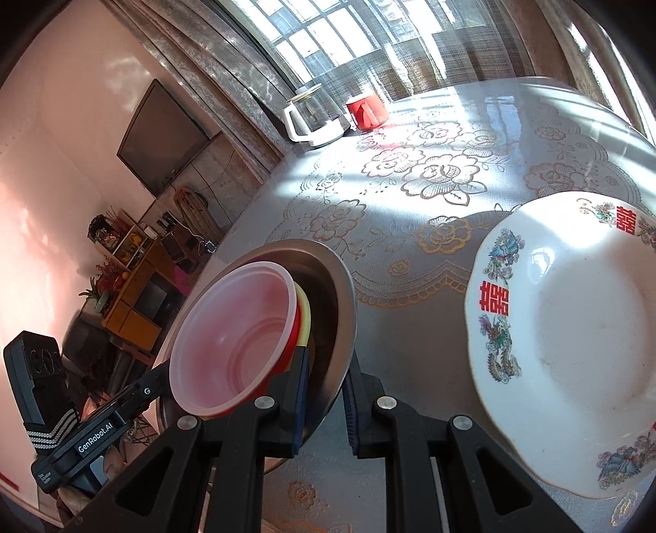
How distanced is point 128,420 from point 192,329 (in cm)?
9.1

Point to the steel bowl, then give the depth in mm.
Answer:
(342, 304), 127 mm

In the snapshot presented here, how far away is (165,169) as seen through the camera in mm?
1490

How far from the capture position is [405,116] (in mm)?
487

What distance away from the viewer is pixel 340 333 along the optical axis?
118 millimetres

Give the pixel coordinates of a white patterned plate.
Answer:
(574, 336)

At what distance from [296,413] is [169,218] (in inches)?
98.97

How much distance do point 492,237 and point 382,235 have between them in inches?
5.65

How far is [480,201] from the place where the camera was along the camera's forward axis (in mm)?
221

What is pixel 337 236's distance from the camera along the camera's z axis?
1.040ft

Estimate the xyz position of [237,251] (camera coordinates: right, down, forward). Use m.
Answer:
(-0.168, -0.069, 0.470)

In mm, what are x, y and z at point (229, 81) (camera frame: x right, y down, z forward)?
(-407, -892, 766)

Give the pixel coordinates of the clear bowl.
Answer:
(234,336)

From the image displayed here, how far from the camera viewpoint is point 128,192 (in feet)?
6.054

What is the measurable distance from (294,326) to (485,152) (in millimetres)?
347

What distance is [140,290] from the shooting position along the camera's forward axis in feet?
7.177

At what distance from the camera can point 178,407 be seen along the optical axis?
0.153 meters

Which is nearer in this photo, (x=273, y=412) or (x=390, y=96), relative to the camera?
(x=273, y=412)

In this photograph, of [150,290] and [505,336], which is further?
[150,290]

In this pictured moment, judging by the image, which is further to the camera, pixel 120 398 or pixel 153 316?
pixel 153 316
